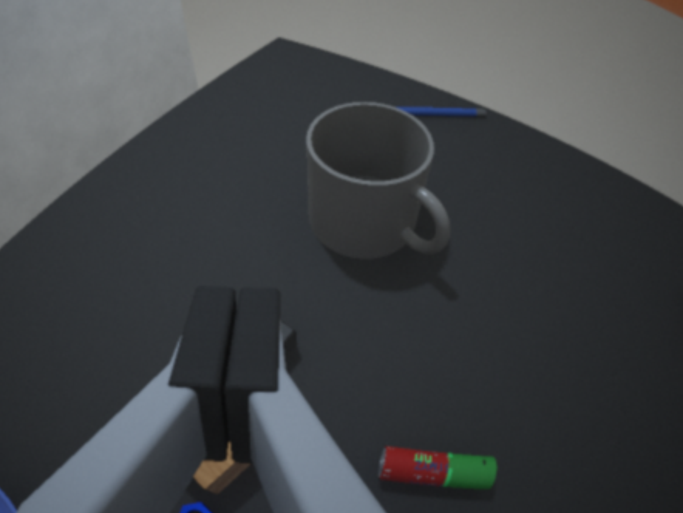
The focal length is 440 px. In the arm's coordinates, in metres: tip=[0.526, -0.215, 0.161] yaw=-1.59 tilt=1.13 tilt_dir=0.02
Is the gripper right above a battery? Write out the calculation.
Battery: at (436, 468)
Spot straight below the gripper: (281, 449)
Error right in the image ≈ 0.091 m
Error up in the image ≈ -0.021 m
Image right, in the arm's axes = (cos(yaw), sin(yaw)) = (cos(-1.59), sin(-1.59)) = (-0.019, -1.000)
Image up, in the arm's axes = (-sin(yaw), cos(yaw)) = (1.000, -0.019)
Move = error right · image right + error up · image up = 0.091 · (-0.019, -1.000) + (-0.021) · (1.000, -0.019) = (-0.023, -0.091) m
Target = tip + move = (0.526, -0.215) + (-0.023, -0.091) = (0.503, -0.306) m
Distance to move = √((-0.023)² + (-0.091)²) = 0.094 m
Lined up (within 0.02 m)? 0.094 ≥ 0.02, so no
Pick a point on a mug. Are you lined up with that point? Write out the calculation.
Mug: at (371, 206)
Spot straight below the gripper: (281, 449)
Error right in the image ≈ 0.063 m
Error up in the image ≈ 0.145 m
Image right, in the arm's axes = (cos(yaw), sin(yaw)) = (cos(-1.59), sin(-1.59)) = (-0.019, -1.000)
Image up, in the arm's axes = (-sin(yaw), cos(yaw)) = (1.000, -0.019)
Move = error right · image right + error up · image up = 0.063 · (-0.019, -1.000) + 0.145 · (1.000, -0.019) = (0.144, -0.066) m
Target = tip + move = (0.526, -0.215) + (0.144, -0.066) = (0.670, -0.281) m
Distance to move = √(0.144² + (-0.066)²) = 0.158 m
Lined up (within 0.02 m)? 0.158 ≥ 0.02, so no
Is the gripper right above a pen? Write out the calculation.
Pen: at (444, 112)
Spot straight below the gripper: (281, 449)
Error right in the image ≈ 0.173 m
Error up in the image ≈ 0.327 m
Image right, in the arm's axes = (cos(yaw), sin(yaw)) = (cos(-1.59), sin(-1.59)) = (-0.019, -1.000)
Image up, in the arm's axes = (-sin(yaw), cos(yaw)) = (1.000, -0.019)
Move = error right · image right + error up · image up = 0.173 · (-0.019, -1.000) + 0.327 · (1.000, -0.019) = (0.324, -0.179) m
Target = tip + move = (0.526, -0.215) + (0.324, -0.179) = (0.850, -0.394) m
Distance to move = √(0.324² + (-0.179)²) = 0.370 m
Lined up (within 0.02 m)? 0.370 ≥ 0.02, so no
